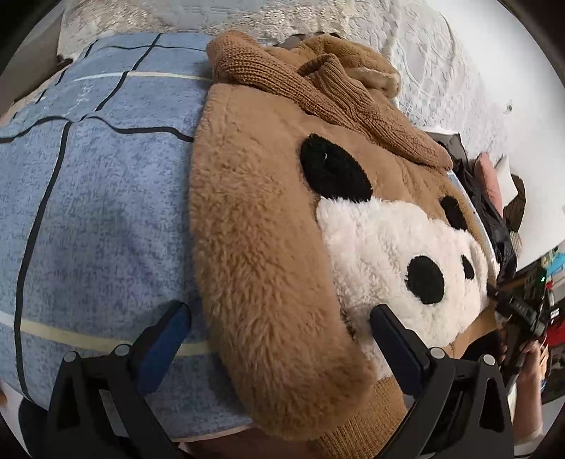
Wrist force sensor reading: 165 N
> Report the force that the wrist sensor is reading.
165 N
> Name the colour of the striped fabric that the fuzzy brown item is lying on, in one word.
Blue
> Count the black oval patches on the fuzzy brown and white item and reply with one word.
Four
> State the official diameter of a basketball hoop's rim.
18 inches (about 46 cm)
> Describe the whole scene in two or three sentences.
A fuzzy brown item with a white fluffy patch and black ovals, resembling an animal face, lies on blue fabric with dark and pale lines. White textured fabric is visible behind it, and there is some clutter at the right edge. Dark gripper fingers reach in from the bottom of the view.
> Which is nearer in depth, the spot at x=327, y=112 or the blue blanket at x=99, y=212?
the blue blanket at x=99, y=212
